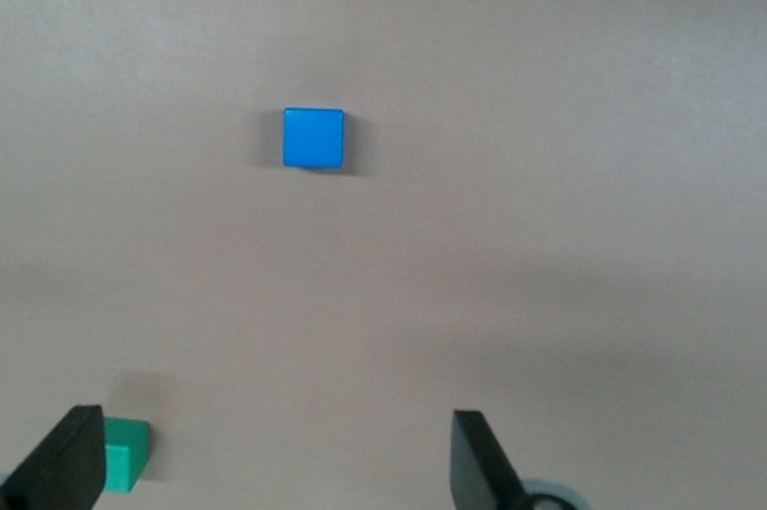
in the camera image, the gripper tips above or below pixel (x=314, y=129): below
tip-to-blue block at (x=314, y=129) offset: right: 0.6 cm, up: 8.6 cm and forward: 34.8 cm
